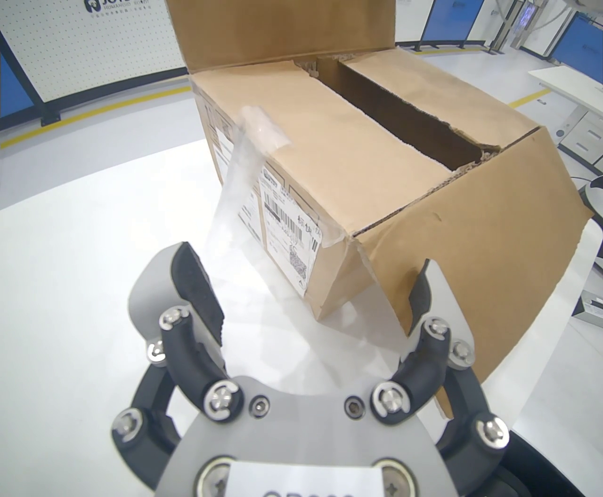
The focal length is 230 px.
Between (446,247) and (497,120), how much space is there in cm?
19.5

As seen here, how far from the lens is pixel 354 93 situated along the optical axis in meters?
0.323

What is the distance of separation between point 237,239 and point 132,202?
0.176m

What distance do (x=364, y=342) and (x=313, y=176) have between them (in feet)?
0.625

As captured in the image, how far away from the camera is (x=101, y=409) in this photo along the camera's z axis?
191 mm

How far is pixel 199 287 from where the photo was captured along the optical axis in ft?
0.332

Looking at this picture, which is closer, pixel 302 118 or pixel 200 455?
pixel 200 455

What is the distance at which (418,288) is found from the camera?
112mm

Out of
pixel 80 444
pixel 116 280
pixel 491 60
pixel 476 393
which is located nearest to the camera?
pixel 476 393

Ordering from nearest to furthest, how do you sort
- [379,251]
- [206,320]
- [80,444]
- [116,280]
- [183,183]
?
[206,320] < [379,251] < [80,444] < [116,280] < [183,183]

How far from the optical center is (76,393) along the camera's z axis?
0.195 m

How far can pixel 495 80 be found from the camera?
2.978 metres

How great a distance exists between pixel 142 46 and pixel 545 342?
259.9cm

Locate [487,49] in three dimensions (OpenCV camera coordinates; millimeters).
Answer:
(3501, -3868, 3886)

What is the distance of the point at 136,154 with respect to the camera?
4.546ft

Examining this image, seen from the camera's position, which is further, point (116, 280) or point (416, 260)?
point (116, 280)

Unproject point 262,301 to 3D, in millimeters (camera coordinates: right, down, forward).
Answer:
(-51, 62, 262)

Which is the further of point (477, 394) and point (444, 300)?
point (444, 300)

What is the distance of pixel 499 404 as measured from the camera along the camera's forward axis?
8.61 inches

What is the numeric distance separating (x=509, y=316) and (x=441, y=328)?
0.360 ft

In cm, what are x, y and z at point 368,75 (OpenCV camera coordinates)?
(7.4, -20.9, 26.3)

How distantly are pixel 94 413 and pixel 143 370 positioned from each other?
0.053 meters

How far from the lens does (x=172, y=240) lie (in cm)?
29.4
